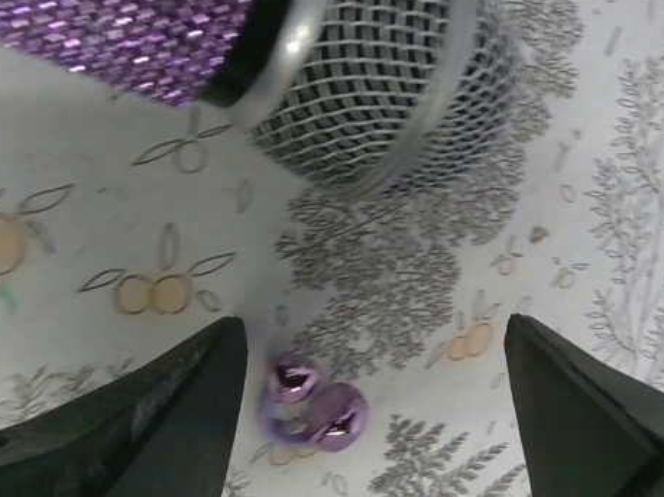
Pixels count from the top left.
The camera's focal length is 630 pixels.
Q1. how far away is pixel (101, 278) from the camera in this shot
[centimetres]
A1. 13.6 cm.

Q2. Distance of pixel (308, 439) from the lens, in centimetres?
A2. 17.2 cm.

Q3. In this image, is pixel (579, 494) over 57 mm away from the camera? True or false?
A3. True.

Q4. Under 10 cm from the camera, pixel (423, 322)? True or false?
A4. False.

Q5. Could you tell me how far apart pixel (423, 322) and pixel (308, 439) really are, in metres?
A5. 0.046 m.

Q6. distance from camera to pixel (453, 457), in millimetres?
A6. 204 mm.

